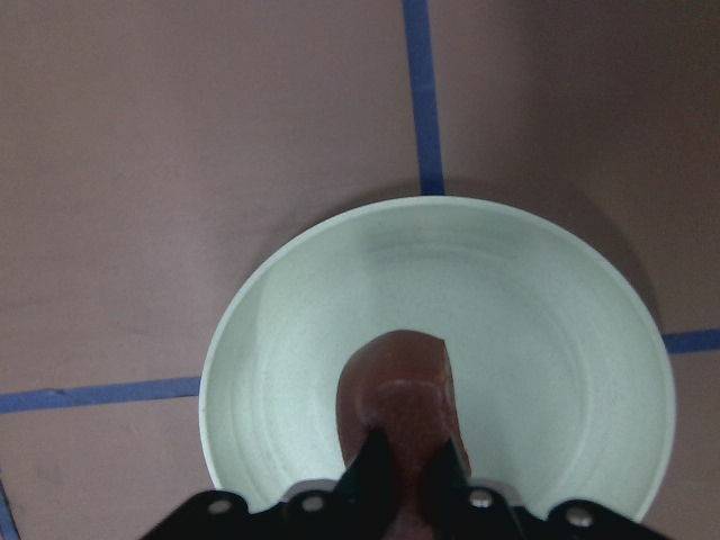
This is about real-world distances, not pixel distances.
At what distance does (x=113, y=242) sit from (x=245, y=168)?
0.071m

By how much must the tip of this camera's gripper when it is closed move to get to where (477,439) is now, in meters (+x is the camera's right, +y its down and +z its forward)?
(0.041, 0.021, 0.083)

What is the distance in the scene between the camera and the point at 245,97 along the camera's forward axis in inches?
8.58

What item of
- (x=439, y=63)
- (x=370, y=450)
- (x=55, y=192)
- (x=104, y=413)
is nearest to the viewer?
(x=370, y=450)

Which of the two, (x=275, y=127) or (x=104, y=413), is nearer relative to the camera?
(x=275, y=127)

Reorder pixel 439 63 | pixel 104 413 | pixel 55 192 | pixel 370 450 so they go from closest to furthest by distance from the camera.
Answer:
pixel 370 450
pixel 439 63
pixel 55 192
pixel 104 413

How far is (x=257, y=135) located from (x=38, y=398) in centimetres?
17.2

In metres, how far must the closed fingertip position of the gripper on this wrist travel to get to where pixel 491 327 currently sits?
0.089

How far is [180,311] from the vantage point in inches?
9.55

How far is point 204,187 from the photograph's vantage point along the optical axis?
22.8 centimetres

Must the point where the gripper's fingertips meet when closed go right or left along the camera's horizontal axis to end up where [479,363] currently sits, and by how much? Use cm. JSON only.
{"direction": "right", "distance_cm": 4.0}

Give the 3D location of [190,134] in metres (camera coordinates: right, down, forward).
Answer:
(-0.075, -0.058, 0.223)

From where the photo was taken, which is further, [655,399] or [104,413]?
[104,413]

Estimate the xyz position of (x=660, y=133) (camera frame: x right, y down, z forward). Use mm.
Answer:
(120, -55, 211)

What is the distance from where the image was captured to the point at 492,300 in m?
0.228

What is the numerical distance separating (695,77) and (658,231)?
0.062 meters

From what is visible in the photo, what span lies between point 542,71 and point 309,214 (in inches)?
4.40

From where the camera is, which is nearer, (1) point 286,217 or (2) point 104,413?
(1) point 286,217

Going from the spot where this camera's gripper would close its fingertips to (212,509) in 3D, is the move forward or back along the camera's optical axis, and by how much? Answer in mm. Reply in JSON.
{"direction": "back", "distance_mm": 52}

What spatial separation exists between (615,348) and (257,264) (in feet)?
0.521

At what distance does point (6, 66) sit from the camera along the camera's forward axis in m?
0.221

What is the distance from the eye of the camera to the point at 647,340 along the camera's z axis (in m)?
0.207

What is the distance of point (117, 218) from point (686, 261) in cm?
25.0

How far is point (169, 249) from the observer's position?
0.236 meters

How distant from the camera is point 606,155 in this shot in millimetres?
214

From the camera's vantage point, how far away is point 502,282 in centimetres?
22.5

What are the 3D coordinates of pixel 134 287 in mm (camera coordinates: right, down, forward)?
(-107, 9, 241)
